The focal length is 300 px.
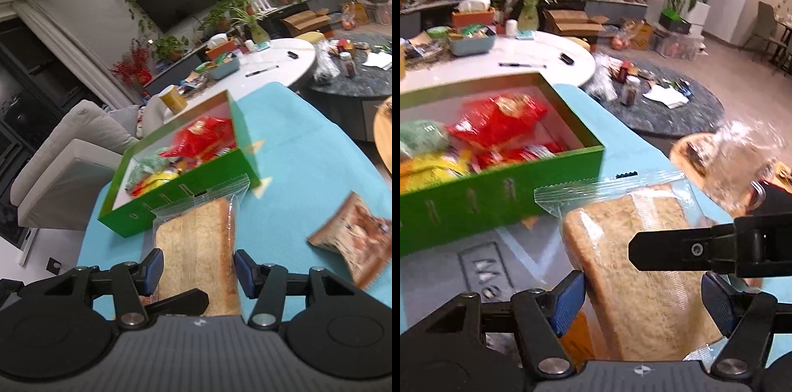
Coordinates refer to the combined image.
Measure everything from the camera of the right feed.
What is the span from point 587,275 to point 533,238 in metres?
0.146

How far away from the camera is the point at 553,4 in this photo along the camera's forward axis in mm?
2045

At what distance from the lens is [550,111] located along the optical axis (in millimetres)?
372

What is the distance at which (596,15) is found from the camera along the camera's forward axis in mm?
2187

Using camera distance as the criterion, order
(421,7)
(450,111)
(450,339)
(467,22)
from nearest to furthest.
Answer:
(450,339), (450,111), (467,22), (421,7)

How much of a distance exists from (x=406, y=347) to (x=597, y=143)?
24.7 centimetres

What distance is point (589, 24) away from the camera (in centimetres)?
203.2

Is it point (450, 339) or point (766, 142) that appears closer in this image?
point (450, 339)

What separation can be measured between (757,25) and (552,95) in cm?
434.1

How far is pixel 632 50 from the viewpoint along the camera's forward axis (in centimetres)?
241.2

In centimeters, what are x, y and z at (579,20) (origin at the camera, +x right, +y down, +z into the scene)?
(-17.6, -136.2, 209.3)

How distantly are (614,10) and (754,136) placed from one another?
2.309 meters

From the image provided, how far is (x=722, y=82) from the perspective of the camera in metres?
2.414

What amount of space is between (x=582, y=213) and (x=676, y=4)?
10.084 feet

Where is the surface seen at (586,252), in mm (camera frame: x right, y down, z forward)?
(-5, 27, 145)

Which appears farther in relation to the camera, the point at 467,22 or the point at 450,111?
the point at 467,22

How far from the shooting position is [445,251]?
0.822 ft

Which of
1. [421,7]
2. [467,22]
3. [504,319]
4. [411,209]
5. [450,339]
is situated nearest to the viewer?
[450,339]

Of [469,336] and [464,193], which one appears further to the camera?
[464,193]

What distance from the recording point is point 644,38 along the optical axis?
7.974 ft

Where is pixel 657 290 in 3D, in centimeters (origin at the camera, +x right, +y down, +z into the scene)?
(2.9, 4.6, 14.0)

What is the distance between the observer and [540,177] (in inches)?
10.44

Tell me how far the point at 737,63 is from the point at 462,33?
10.673 feet
